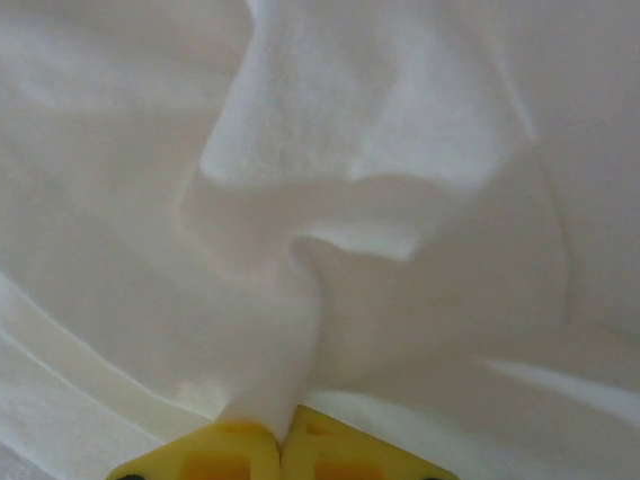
Find the gripper displacement, left-right and up-down in the camera view, that aligns it with the white cloth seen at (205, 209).
1: left: 2 centimetres, up: 4 centimetres
2: left: 2 centimetres, down: 4 centimetres
Answer: 1
how far away is the white cloth from the camera in this shot
1: 5 centimetres
2: 2 centimetres
3: 10 centimetres
Answer: 3
